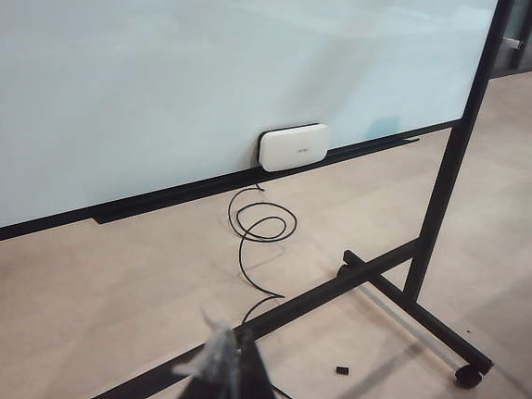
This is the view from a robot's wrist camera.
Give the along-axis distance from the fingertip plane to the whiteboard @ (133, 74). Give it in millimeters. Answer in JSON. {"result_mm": 413}
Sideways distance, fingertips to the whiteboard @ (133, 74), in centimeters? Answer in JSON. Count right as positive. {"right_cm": -15.8}
